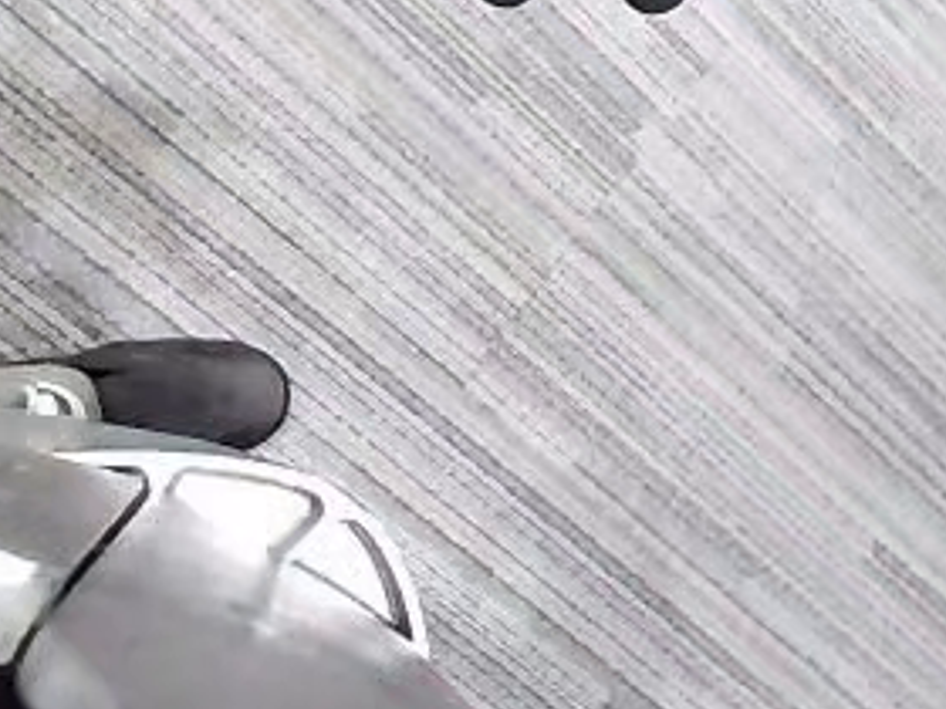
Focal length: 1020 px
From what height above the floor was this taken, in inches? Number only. 24.3
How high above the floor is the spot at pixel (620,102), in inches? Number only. 0.0
